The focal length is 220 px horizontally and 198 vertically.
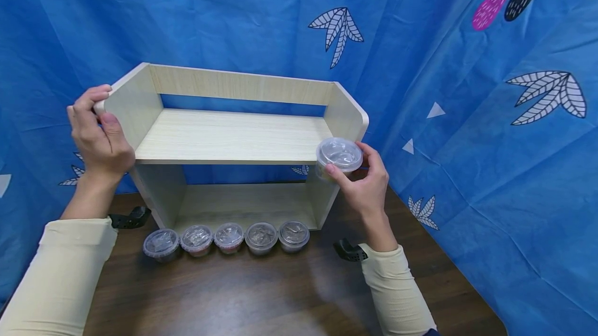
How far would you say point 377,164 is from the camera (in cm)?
34.6

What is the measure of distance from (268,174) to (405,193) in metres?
0.499

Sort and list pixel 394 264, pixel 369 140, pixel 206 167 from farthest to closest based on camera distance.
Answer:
pixel 369 140, pixel 206 167, pixel 394 264

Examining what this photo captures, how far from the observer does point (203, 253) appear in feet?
1.729

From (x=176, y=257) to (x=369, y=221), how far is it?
0.460 metres

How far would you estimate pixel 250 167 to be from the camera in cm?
71.3

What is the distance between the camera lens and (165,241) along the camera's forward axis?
0.487 m

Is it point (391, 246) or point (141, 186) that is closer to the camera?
point (391, 246)

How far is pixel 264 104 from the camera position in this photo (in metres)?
0.567

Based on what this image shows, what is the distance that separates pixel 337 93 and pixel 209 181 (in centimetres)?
48.9

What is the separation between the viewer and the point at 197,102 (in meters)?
0.502

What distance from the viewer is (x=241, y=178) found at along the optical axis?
722 mm

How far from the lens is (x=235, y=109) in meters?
0.543

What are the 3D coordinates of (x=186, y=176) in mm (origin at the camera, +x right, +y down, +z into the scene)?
(-339, 28, 660)

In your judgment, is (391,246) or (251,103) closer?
(391,246)

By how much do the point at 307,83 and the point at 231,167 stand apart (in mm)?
372

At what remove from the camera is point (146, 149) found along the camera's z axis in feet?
1.233

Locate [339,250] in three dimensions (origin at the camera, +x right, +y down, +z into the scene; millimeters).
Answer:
(70, 158, 378)

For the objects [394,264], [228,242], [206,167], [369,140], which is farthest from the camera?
[369,140]

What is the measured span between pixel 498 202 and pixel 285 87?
22.49 inches

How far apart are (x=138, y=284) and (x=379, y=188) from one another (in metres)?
0.531

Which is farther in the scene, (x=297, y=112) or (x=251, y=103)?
(x=297, y=112)

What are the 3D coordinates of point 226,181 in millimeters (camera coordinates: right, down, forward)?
(-238, 50, 713)
